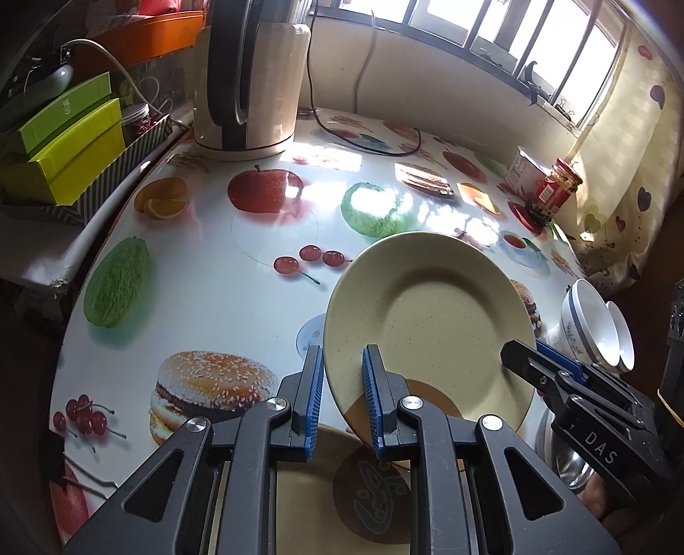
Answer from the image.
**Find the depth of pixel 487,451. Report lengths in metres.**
Its depth is about 0.052 m.

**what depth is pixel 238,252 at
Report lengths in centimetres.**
The camera is 21.0 cm from pixel 238,252.

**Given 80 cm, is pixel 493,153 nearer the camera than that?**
Yes

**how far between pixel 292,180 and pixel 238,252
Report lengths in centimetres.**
Close to 11.5 cm.

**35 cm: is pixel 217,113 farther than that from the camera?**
No

